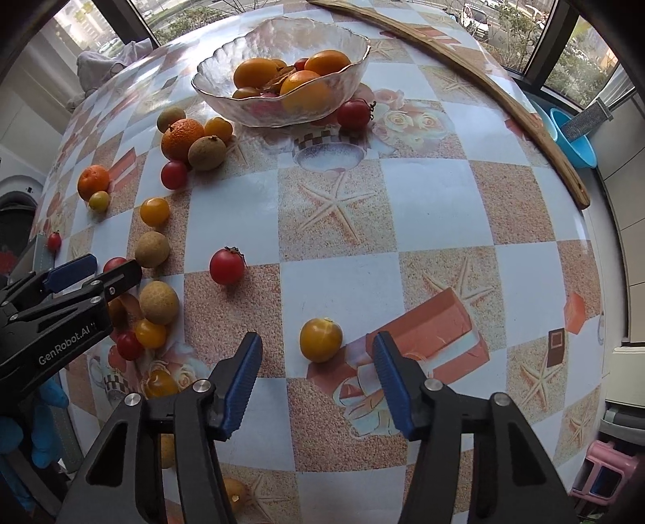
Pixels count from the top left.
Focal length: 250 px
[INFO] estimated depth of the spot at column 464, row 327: 11.9 centimeters.
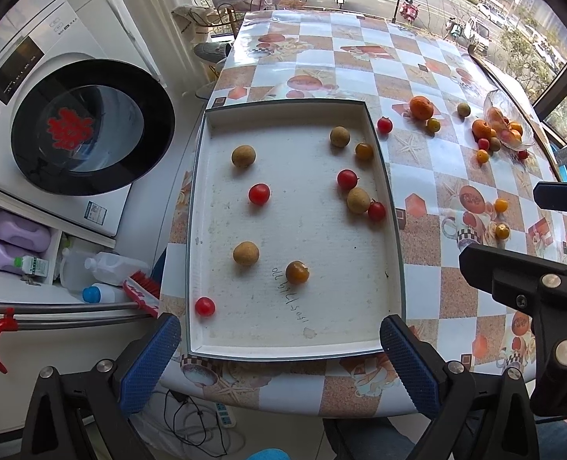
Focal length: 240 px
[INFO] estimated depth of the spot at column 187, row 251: 22.4 centimeters.
